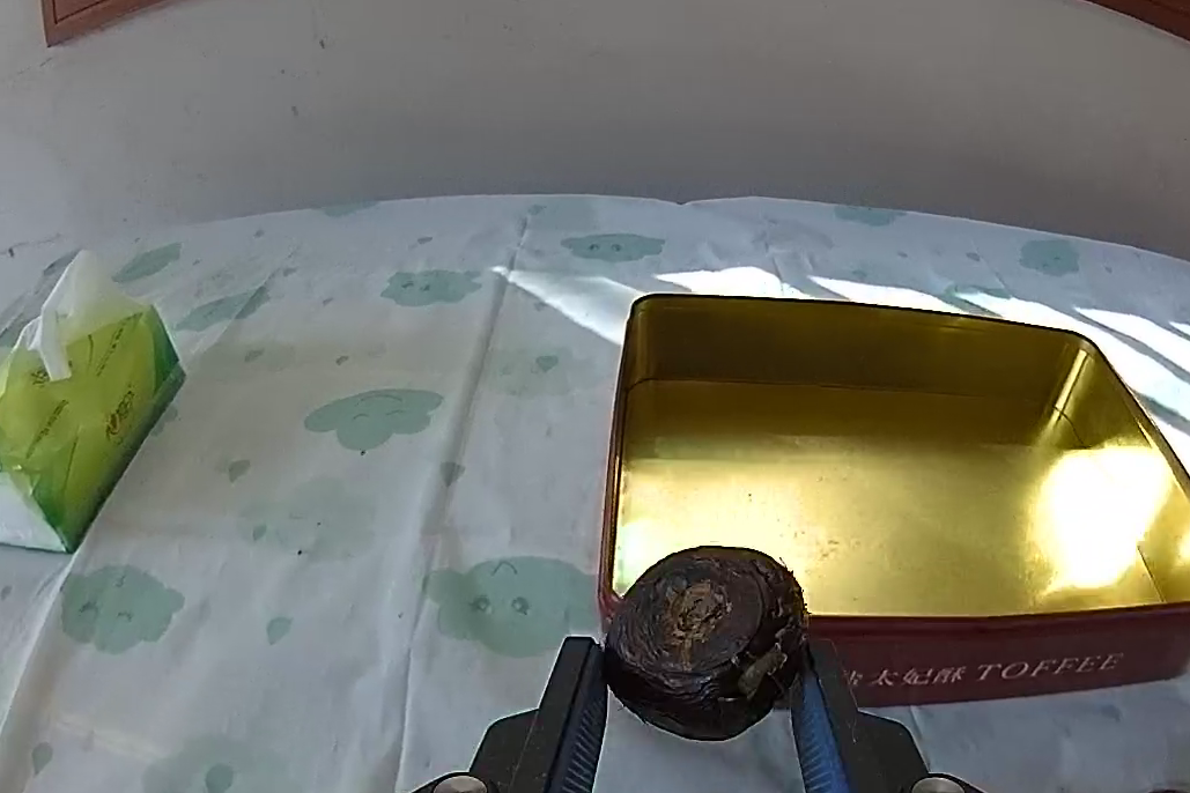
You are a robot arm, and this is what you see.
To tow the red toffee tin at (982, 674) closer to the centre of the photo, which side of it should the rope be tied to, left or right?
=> left
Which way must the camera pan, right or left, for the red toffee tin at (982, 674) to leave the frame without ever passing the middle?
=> left
